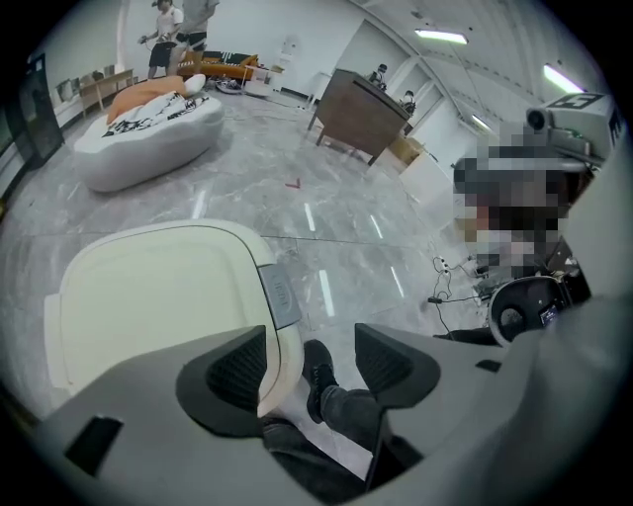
Work out how far the spot at (282, 138) is from the camera's viewpoint. Answer in inches. Answer: 42.3 inches
Work out how far the black shoe @ (319, 376) is from the camera's viewpoint. Answer in inches. Answer: 15.0 inches
Work out how far the spot at (200, 244) is from the camera's viewpoint. Answer in inches. Answer: 4.6 inches
Work out how far the spot at (419, 224) is from the camera's viewpoint. Answer in inches. Answer: 56.1 inches
Work out how far the spot at (334, 335) is from the camera's viewpoint. Answer in inches. Answer: 21.1 inches
Work out how far the spot at (216, 226) is from the camera's viewpoint. Answer in inches. Answer: 5.5 inches
Depth order question: does the spot at (432, 289) come after the spot at (294, 276) going away from the camera? (Y/N) Answer: Y
how far is the black shoe @ (319, 376) from the spot at (294, 276) in real life
Answer in inches. Answer: 14.3 inches
